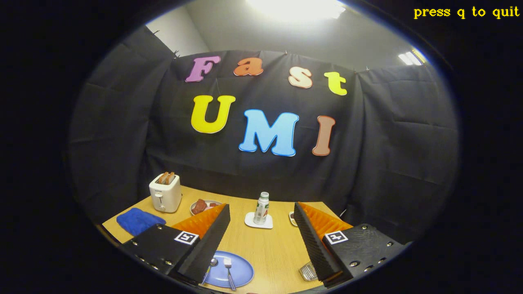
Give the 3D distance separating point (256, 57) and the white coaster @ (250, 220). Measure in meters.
That's roughly 1.146 metres.
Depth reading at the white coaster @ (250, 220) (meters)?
Around 0.564 metres.
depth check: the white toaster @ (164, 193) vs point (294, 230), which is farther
Farther: point (294, 230)
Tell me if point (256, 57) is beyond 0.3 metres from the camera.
yes
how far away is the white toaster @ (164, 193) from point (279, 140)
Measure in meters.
Straight line: 0.690 metres.
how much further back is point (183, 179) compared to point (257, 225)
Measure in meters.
My estimate is 0.267 metres.
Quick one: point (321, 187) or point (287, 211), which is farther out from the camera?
That's point (321, 187).
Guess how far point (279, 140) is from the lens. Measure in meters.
Close to 0.788 metres.
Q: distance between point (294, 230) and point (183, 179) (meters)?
My estimate is 0.780 metres.
